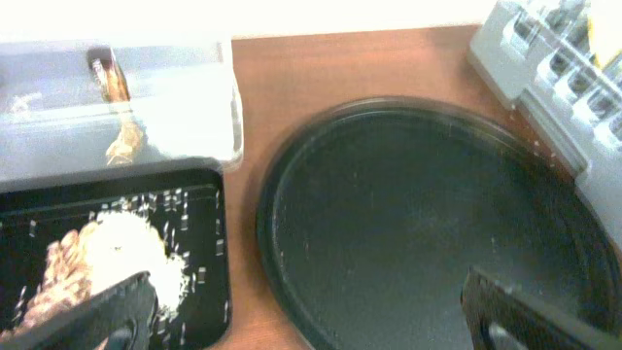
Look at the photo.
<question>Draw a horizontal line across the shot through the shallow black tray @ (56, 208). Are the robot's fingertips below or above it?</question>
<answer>Below.</answer>
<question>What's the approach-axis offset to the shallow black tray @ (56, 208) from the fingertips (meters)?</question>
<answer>0.212 m.</answer>
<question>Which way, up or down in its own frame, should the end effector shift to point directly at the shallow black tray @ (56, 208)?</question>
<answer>Down.</answer>
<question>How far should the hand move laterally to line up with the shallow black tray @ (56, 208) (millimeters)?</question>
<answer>Left: 271 mm.</answer>
